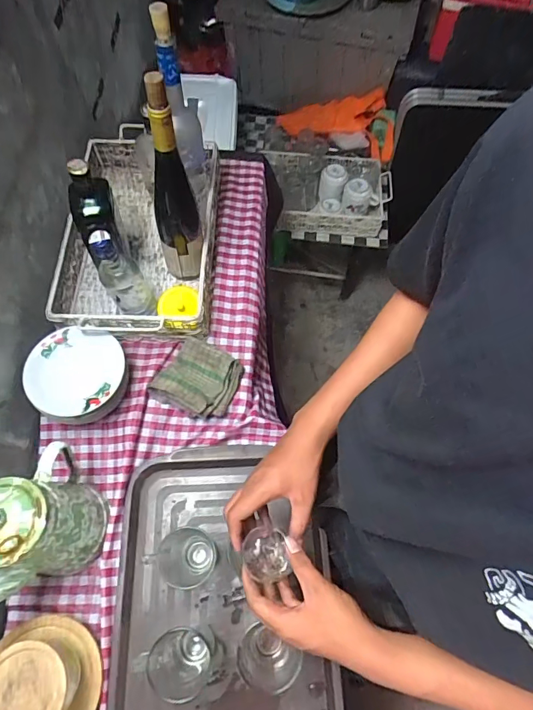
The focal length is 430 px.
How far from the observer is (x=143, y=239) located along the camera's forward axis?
0.870 meters

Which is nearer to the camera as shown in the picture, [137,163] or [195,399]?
[195,399]

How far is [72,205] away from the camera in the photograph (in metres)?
0.649

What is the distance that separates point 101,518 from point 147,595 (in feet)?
0.432

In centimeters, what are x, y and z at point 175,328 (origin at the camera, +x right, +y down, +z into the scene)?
(-15.8, -4.7, 74.4)

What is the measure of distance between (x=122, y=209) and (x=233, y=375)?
0.454 m

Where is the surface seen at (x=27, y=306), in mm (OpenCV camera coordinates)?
(-376, -77, 676)

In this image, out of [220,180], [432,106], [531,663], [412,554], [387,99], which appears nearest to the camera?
[531,663]

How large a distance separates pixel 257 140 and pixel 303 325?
701mm

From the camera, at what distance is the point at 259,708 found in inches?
22.74

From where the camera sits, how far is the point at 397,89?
1446 millimetres

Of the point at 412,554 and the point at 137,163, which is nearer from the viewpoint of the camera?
the point at 412,554

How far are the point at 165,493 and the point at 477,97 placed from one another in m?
1.432

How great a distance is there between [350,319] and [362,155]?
0.615m

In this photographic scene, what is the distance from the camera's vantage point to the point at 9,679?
0.500 m

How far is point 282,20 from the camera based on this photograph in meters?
1.342

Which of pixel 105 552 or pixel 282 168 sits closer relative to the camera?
pixel 105 552

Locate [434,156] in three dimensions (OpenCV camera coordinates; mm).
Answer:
(519, -612, 1329)

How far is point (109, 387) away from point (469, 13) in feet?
4.787

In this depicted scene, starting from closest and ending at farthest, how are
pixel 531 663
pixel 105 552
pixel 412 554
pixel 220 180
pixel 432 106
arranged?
pixel 531 663, pixel 412 554, pixel 105 552, pixel 220 180, pixel 432 106

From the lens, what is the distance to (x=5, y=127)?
0.633 m

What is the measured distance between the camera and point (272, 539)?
1.689 feet

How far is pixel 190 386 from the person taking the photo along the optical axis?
70.0cm
